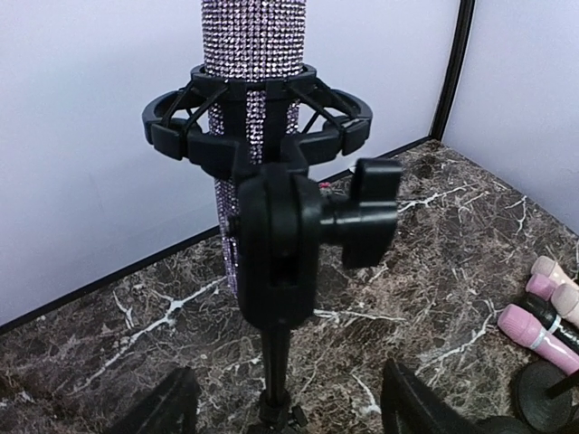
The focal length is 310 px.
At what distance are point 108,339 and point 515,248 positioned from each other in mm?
678

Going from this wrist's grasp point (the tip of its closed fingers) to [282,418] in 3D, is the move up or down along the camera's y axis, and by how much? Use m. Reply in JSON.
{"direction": "down", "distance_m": 0.065}

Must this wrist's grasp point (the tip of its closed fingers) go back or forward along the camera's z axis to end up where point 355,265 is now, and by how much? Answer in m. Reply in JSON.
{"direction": "back", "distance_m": 0.020}

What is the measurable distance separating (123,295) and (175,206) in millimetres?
151

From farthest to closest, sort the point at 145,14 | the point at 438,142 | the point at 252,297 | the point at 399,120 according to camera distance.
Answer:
the point at 438,142, the point at 399,120, the point at 145,14, the point at 252,297

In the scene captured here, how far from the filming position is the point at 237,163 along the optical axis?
78 mm

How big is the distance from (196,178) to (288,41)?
0.360 m

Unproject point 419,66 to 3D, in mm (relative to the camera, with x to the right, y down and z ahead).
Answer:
(314, -347, 604)

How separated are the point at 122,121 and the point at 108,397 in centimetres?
32.6

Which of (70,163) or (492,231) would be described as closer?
(70,163)

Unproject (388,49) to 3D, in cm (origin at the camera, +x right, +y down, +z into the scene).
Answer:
(20.7, -32.8, 51.8)

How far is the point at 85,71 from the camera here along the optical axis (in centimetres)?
26.3

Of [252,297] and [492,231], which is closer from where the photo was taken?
[252,297]

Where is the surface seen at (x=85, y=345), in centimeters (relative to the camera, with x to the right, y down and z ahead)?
(-25.6, 16.6, 32.5)

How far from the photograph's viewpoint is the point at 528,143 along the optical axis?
59.4cm

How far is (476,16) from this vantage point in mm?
563

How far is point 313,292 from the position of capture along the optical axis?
6.7 cm

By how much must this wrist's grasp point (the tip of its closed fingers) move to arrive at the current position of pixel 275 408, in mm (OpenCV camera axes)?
(-6, 55, 63)

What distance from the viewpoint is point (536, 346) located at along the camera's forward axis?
0.295 metres

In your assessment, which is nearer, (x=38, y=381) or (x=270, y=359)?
(x=270, y=359)

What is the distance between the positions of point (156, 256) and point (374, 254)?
44.5cm

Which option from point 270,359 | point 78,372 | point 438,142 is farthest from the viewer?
point 438,142

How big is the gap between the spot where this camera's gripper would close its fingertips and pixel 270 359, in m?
0.017

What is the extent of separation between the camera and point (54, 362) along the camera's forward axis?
0.299 metres

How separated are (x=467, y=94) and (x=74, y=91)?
0.866m

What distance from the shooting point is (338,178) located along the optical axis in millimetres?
618

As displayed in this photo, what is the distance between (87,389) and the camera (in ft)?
0.926
